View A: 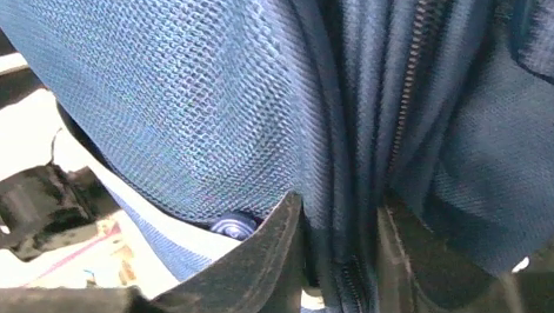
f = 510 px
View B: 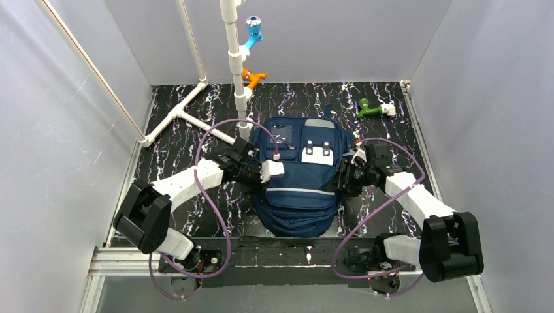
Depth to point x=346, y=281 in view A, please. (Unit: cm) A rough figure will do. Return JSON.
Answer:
{"answer_cm": 13}
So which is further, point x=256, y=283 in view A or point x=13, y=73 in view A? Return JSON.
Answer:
{"answer": "point x=13, y=73 in view A"}
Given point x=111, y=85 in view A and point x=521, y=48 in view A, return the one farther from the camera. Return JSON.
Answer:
{"answer": "point x=111, y=85 in view A"}
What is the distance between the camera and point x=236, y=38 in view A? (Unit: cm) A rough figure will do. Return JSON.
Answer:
{"answer_cm": 11}
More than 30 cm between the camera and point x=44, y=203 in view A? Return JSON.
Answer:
{"answer": true}
